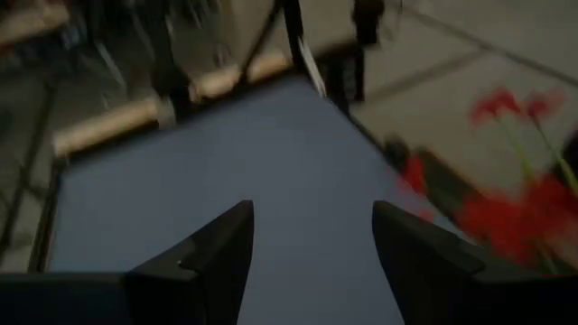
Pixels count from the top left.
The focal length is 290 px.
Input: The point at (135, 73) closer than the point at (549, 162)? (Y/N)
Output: N
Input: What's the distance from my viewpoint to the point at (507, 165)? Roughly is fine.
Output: Roughly 1.5 meters
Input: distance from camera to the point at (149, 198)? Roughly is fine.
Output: Roughly 0.7 meters
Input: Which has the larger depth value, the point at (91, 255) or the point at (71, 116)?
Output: The point at (71, 116)
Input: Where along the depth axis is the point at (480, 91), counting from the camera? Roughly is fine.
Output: Roughly 1.9 meters
